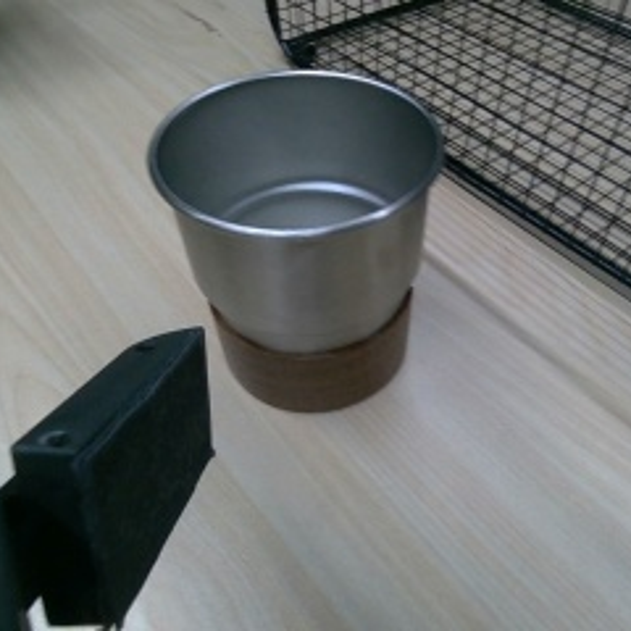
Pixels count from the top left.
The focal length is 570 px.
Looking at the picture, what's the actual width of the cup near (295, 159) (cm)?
about 6.8 cm

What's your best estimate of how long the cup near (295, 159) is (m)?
about 0.105 m

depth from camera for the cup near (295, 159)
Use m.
about 0.198 m

